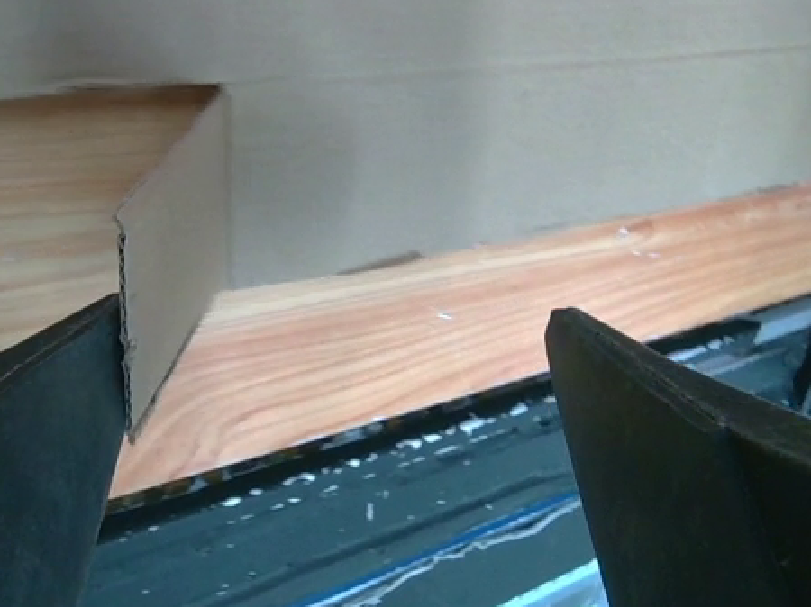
Would the gripper have to move left or right to meet the cardboard near (x=173, y=218)? -> Easy: left.
